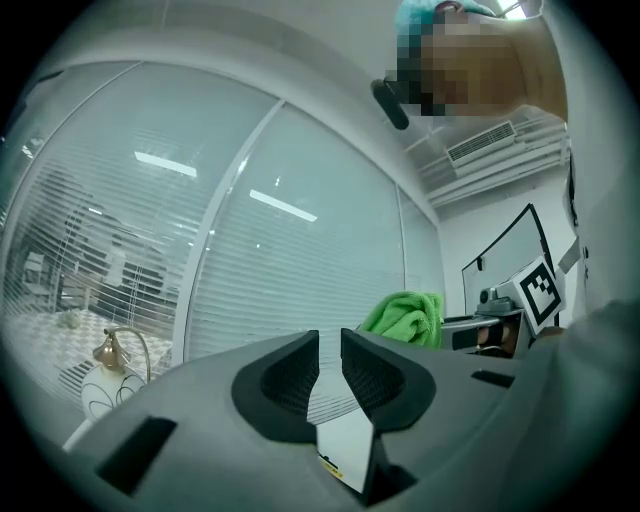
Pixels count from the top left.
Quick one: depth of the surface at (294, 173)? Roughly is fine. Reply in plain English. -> Its depth is about 24 inches.
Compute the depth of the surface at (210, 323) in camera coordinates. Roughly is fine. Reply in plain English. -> Looks like 14 inches.
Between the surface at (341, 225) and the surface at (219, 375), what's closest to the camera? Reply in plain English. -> The surface at (219, 375) sits closer.
